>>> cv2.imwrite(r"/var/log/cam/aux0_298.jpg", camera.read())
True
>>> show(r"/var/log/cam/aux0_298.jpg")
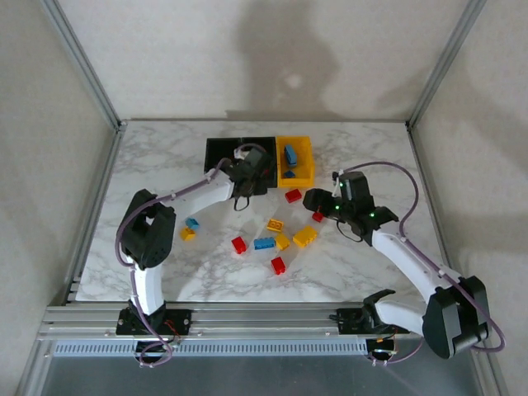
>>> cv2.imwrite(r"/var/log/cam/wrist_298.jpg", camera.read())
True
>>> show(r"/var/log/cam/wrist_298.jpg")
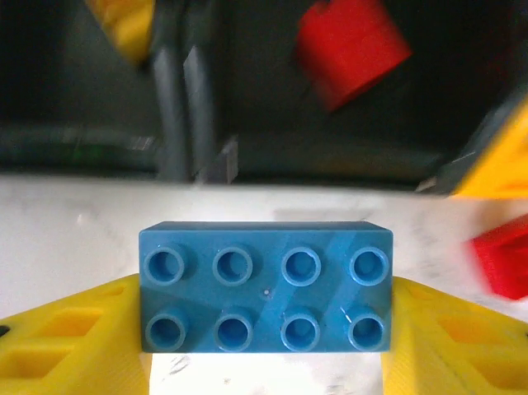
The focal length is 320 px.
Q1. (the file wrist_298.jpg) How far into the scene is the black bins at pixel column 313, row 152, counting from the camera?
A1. 5.3in

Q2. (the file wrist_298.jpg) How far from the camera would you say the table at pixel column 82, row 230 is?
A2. 6.7in

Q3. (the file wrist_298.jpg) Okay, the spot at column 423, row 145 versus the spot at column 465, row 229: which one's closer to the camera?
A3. The spot at column 423, row 145

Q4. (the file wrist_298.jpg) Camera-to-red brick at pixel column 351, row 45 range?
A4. 5.8in

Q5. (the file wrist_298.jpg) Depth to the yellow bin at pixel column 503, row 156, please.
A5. 5.2in

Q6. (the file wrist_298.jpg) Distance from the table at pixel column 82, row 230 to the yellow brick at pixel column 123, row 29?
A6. 4.1in

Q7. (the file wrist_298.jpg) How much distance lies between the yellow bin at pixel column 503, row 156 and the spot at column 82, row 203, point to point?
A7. 7.9in

